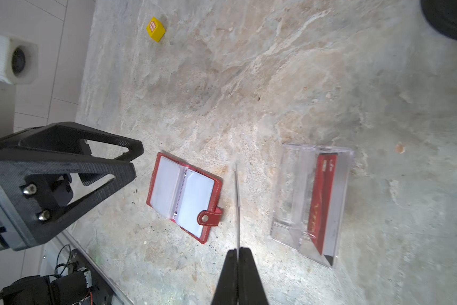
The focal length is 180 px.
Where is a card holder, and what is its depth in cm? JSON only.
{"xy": [184, 189], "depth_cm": 32.6}
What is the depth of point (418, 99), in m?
0.187
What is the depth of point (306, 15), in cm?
24.6
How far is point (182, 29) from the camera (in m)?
0.360
